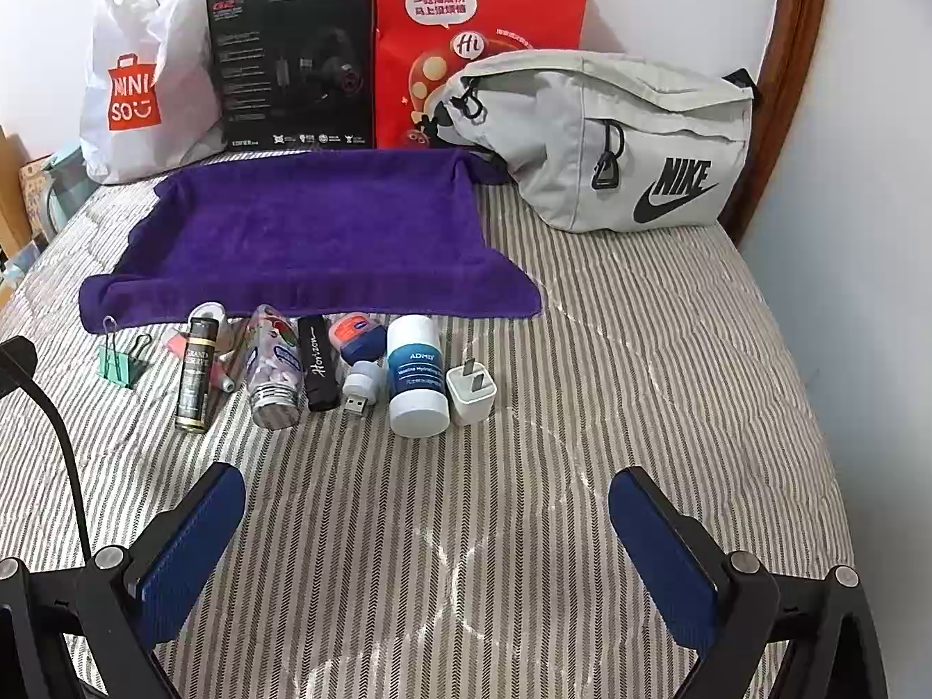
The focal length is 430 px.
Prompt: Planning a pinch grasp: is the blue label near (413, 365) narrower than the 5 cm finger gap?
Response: yes

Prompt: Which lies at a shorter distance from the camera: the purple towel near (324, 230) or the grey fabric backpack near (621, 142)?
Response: the grey fabric backpack

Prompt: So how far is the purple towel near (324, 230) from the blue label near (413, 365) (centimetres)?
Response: 19.9 cm

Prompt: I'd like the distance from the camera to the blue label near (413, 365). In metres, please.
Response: 0.259 m

